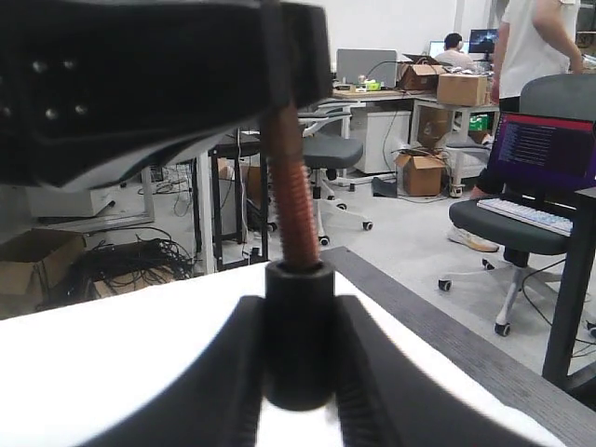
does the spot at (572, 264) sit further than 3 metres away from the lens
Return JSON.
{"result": false}
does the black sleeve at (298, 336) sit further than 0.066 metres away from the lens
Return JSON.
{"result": true}
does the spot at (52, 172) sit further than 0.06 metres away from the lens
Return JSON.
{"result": true}
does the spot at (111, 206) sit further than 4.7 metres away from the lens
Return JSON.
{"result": false}
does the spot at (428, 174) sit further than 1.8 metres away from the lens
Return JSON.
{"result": true}
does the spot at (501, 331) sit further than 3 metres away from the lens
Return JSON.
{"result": false}
